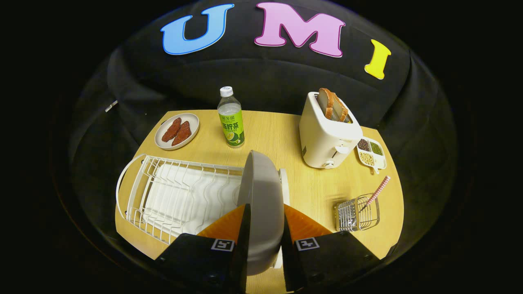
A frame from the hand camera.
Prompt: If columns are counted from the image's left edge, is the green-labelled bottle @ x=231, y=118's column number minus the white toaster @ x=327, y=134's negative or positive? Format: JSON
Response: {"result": "negative"}

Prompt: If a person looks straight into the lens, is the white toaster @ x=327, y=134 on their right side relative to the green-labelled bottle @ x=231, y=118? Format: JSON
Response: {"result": "no"}

